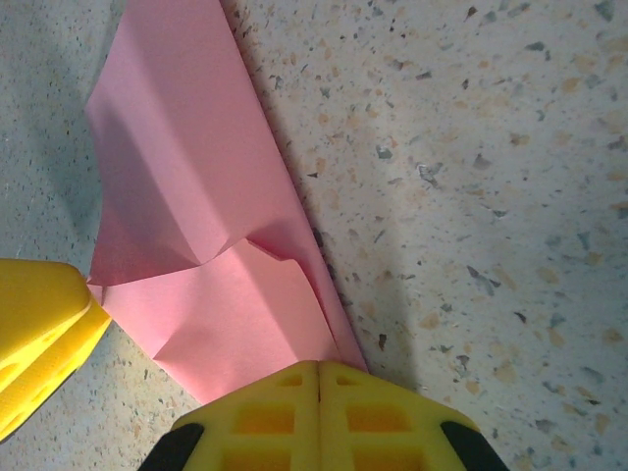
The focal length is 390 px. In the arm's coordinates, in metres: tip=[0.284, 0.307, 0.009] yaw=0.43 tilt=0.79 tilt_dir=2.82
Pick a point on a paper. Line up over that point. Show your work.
Paper: pixel (197, 185)
Spot straight below the gripper: (327, 379)
Gap right in the image ≈ -0.049 m
Gap up in the image ≈ 0.054 m
Image right, in the arm's axes = (cos(yaw), sin(yaw)) = (cos(0.43), sin(0.43)) = (0.909, 0.417)
Image up, in the arm's axes = (-sin(yaw), cos(yaw)) = (-0.417, 0.909)
Move = gap right × image right + gap up × image up = -0.049 × (0.909, 0.417) + 0.054 × (-0.417, 0.909) = (-0.067, 0.029) m
New position = tip + move = (0.284, 0.307) + (-0.067, 0.029) = (0.217, 0.336) m
Distance to move = √((-0.067)² + 0.029²) = 0.073 m
Lined up to begin with (within 0.02 m)? 0.073 ≥ 0.02, so no
